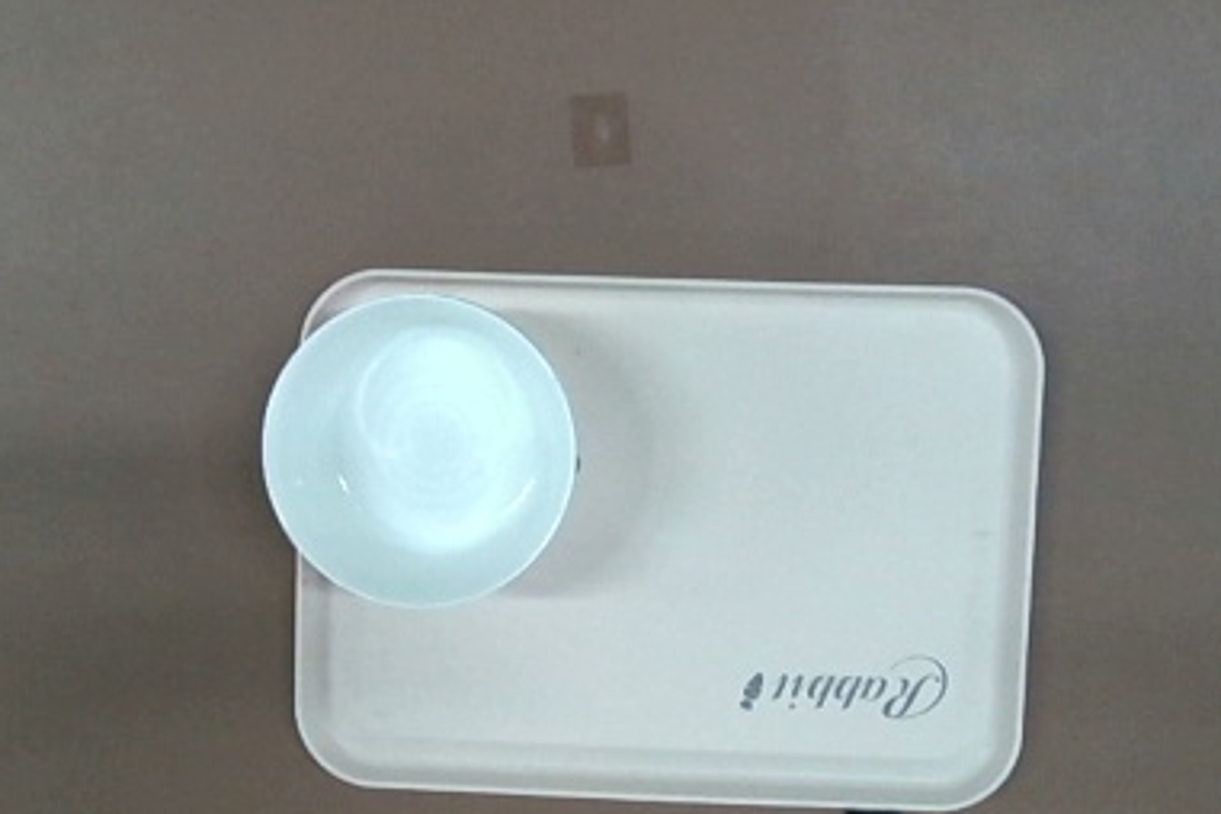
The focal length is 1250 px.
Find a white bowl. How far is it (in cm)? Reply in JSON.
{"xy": [415, 421], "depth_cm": 50.6}
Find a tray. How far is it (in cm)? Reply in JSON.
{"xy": [773, 610], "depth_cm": 52.3}
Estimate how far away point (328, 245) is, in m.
0.521
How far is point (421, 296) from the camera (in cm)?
47.5
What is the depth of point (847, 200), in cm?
51.1
